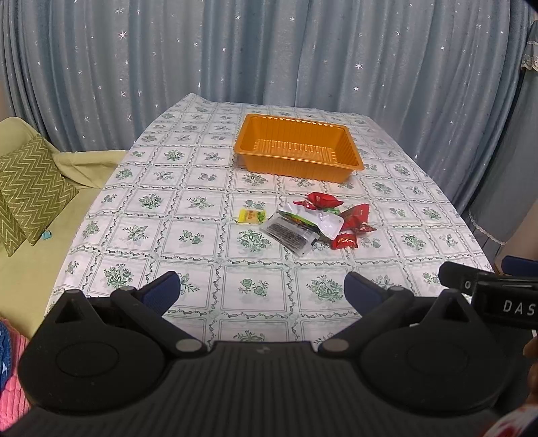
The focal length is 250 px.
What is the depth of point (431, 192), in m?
0.551
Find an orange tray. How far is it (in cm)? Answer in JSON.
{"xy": [296, 148], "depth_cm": 64.3}
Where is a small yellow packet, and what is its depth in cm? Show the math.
Location: (247, 216)
Edges: (238, 215), (265, 217)
Size in the image = √((265 - 238)² + (217 - 215)²) = 27 px
Real size ≈ 4.6 cm
Depth = focal length × real size / size in the image = 250 × 4.6 / 27 = 42.6 cm
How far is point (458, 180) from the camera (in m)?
1.177
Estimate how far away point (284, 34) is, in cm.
74.8
